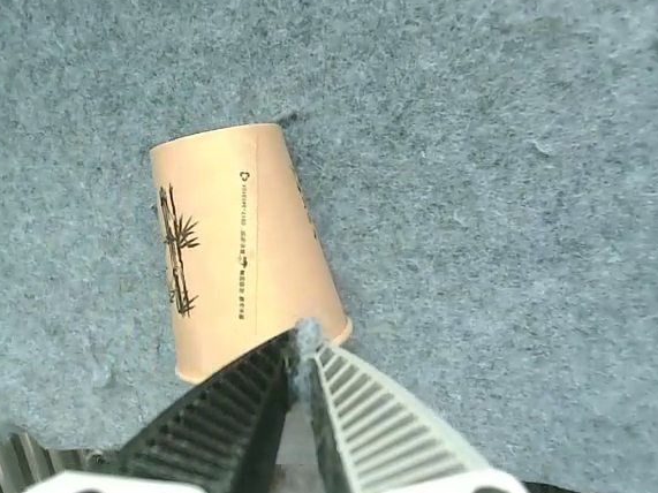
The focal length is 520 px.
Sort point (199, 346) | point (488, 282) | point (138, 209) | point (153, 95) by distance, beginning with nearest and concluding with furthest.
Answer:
point (199, 346) → point (488, 282) → point (153, 95) → point (138, 209)

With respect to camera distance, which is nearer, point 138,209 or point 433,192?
point 433,192

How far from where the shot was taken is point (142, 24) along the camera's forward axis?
232 mm

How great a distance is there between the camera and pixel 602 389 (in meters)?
0.215

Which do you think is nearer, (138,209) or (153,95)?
(153,95)

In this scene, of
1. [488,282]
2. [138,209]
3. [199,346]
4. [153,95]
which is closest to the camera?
[199,346]

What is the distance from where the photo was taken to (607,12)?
0.172 metres

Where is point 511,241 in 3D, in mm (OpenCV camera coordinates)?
(72, -2, 208)

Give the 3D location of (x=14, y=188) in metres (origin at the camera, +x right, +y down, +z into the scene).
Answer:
(-0.179, -0.033, 0.294)

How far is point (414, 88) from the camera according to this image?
0.201 meters

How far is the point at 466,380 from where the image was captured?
0.235 meters

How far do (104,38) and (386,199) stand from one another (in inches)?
5.99

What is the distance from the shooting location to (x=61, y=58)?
0.254 metres

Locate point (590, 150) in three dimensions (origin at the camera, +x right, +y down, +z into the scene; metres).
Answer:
(0.093, -0.034, 0.187)

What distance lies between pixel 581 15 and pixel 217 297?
15.7cm

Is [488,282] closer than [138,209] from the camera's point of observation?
Yes

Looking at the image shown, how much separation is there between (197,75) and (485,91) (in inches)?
4.88

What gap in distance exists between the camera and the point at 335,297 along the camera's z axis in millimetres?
209

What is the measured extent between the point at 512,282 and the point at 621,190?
52mm

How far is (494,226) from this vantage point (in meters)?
0.208

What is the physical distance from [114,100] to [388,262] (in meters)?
0.153

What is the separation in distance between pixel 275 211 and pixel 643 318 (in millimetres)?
145

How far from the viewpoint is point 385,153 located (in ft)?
0.700
